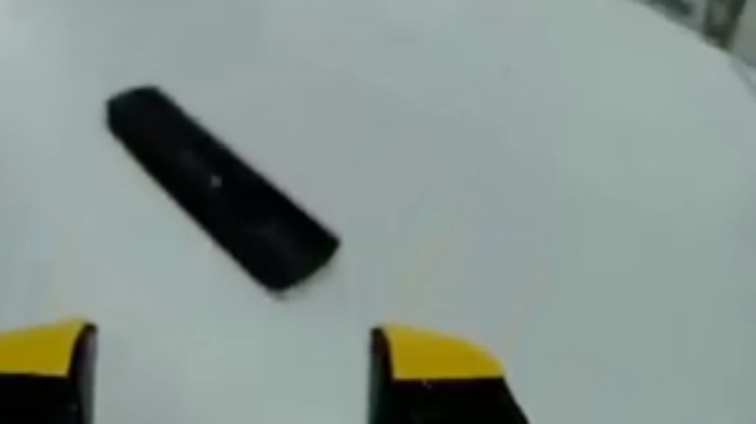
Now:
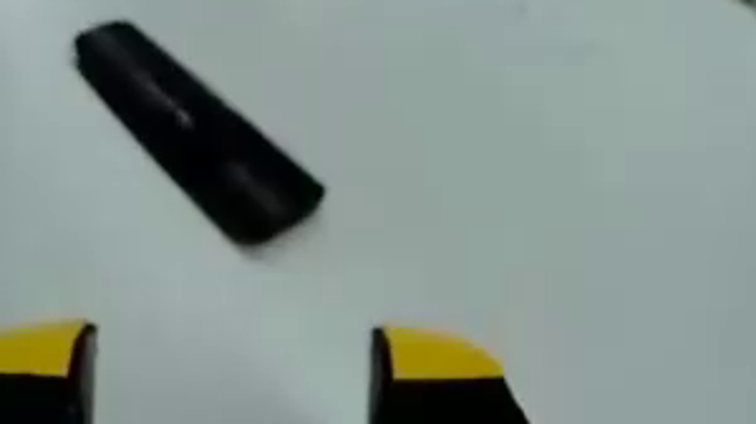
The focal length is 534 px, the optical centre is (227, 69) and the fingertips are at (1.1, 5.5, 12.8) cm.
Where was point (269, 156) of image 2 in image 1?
[288, 211]
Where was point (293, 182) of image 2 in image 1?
[310, 235]
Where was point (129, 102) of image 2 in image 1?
[163, 163]
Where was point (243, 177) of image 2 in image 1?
[266, 232]
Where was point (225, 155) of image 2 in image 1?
[252, 214]
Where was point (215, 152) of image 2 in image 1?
[243, 211]
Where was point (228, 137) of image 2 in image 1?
[251, 195]
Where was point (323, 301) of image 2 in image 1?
[339, 343]
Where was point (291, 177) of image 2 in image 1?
[308, 230]
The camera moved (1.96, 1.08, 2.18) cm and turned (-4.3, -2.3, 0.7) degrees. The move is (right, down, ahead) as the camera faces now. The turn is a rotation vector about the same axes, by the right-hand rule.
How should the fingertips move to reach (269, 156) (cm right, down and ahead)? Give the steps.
In image 1: (288, 211)
Lens distortion: small
Corrected for the turn = (288, 211) rotated by (4.3, 2.3, -0.7) degrees = (310, 169)
Disparity in x = 310 - 269 = 41 px
Pixels from centre = 310 - 227 = 83 px
Depth = (focal length × move right - pixels from centre × move ahead) / disparity = (534 × 1.96 - 83 × 2.18) / 41 = (1046.64 - 180.94) / 41 = 865.7 / 41 = 21.1 cm
Right of the camera = (x - centre x) × depth / focal length = (269 - 227) × 21.1 / 534 = 1.7 cm
Down from the camera = (y - centre y) × depth / focal length = (156 - 69) × 21.1 / 534 = 3.4 cm
From the fingertips = (right, down, depth) - fingertips = (1.7, 3.4, 21.1) - (1.1, 5.5, 12.8) = (0.6, -2.1, 8.3) cm
Between the fingers? no
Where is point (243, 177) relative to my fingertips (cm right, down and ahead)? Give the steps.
In image 1: (266, 232)
Lens distortion: small
Corrected for the turn = (266, 232) rotated by (4.3, 2.3, -0.7) degrees = (288, 189)
Disparity in x = 288 - 243 = 45 px
Pixels from centre = 288 - 227 = 61 px
Depth = (focal length × move right - pixels from centre × move ahead) / disparity = (534 × 1.96 - 61 × 2.18) / 45 = (1046.64 - 132.98) / 45 = 913.66 / 45 = 20.3 cm
Right of the camera = (x - centre x) × depth / focal length = (243 - 227) × 20.3 / 534 = 0.6 cm
Down from the camera = (y - centre y) × depth / focal length = (177 - 69) × 20.3 / 534 = 4.1 cm
From the fingertips = (right, down, depth) - fingertips = (0.6, 4.1, 20.3) - (1.1, 5.5, 12.8) = (-0.5, -1.4, 7.5) cm
Between the fingers? no
